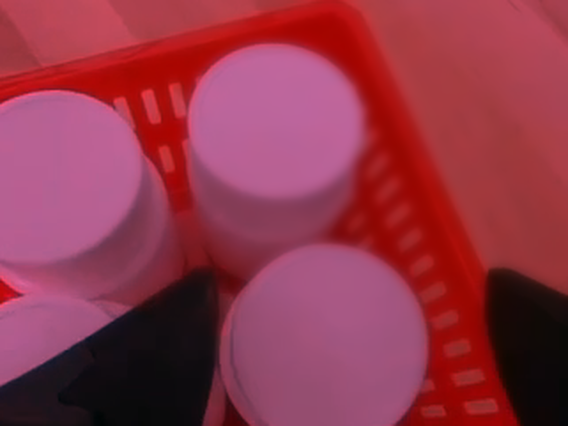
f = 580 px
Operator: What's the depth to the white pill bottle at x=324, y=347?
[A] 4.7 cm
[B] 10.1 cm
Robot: B
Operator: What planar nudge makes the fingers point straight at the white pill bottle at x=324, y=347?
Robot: 0.6 cm left; 0.5 cm down.
